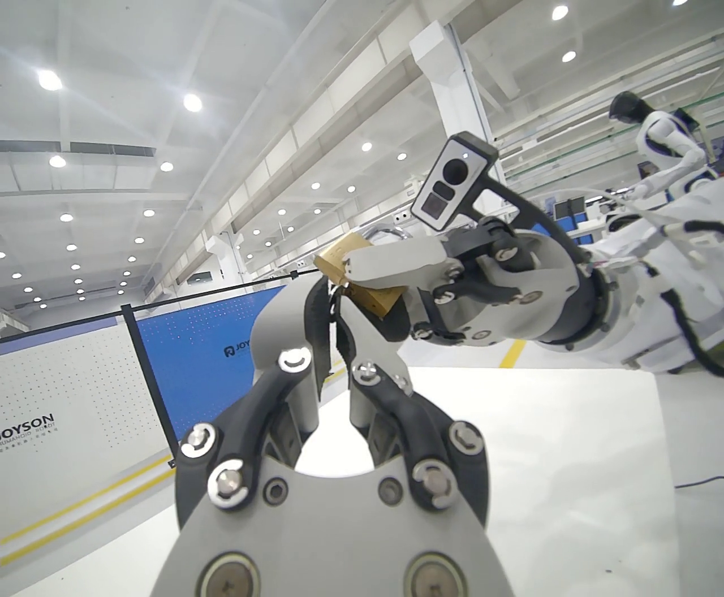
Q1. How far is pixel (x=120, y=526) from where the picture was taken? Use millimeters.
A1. 1231mm

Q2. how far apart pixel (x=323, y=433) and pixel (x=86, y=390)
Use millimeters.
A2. 1839mm

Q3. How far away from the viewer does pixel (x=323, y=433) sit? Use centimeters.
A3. 53.8cm

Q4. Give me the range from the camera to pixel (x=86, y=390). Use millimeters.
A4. 1547mm

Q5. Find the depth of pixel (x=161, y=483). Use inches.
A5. 60.9in

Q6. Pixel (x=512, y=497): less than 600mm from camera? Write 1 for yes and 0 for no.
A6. 1

